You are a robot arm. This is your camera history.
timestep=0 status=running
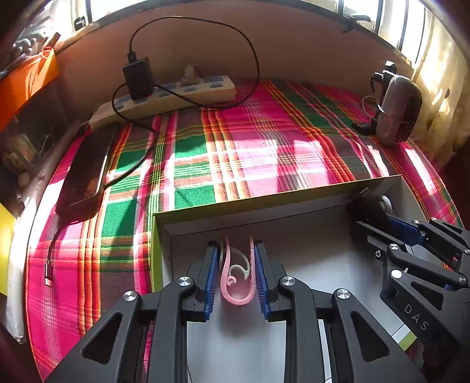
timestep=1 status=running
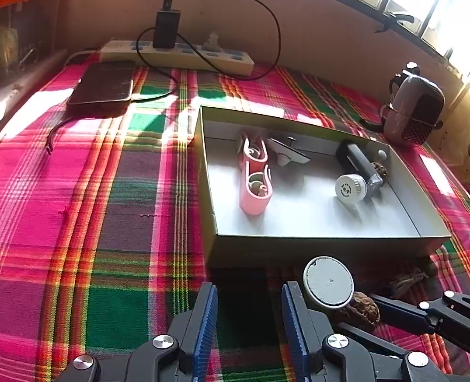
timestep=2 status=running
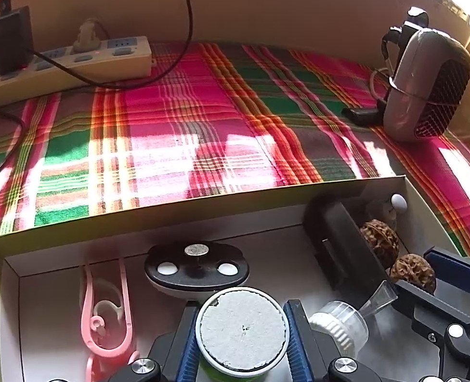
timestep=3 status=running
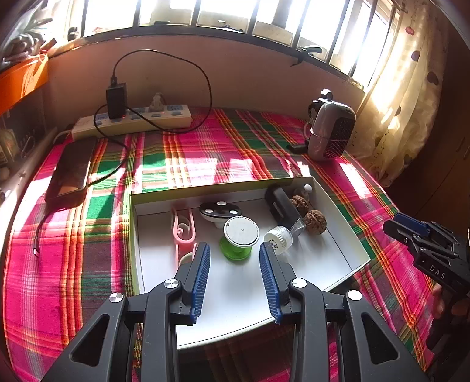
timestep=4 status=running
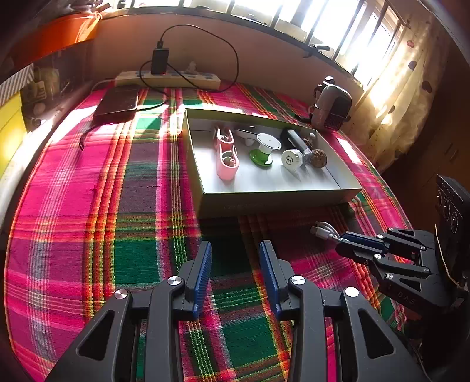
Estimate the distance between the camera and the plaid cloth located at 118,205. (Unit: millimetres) About 142 millimeters.
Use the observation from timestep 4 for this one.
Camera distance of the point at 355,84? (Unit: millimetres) About 538 millimeters.
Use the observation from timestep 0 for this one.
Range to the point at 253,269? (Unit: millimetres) About 102 millimeters.
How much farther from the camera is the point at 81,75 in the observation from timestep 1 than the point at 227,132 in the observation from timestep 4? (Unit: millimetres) 99 millimeters.
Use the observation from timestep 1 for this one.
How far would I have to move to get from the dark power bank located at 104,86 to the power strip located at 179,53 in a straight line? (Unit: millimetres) About 154 millimeters.
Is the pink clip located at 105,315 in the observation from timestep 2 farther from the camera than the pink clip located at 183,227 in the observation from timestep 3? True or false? False.
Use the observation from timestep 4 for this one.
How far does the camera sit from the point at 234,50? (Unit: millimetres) About 397 millimeters.
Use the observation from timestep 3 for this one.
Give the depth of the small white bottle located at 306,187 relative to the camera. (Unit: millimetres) About 240 millimeters.
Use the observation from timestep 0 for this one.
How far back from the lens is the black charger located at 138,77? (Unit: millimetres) About 206 millimeters.
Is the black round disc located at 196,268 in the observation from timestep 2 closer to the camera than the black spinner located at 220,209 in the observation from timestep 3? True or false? True.
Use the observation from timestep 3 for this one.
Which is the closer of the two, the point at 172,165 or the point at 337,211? The point at 337,211.
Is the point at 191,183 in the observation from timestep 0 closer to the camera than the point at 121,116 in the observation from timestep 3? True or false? True.
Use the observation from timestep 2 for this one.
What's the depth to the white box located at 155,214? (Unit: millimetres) About 125 millimeters.
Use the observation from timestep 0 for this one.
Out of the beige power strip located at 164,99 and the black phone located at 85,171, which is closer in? The black phone.
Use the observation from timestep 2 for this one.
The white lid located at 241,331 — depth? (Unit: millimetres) About 95 millimeters.
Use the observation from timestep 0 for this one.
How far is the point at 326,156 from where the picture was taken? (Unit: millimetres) About 193 millimeters.
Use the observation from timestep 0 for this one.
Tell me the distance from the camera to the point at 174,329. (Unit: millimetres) About 48 millimeters.
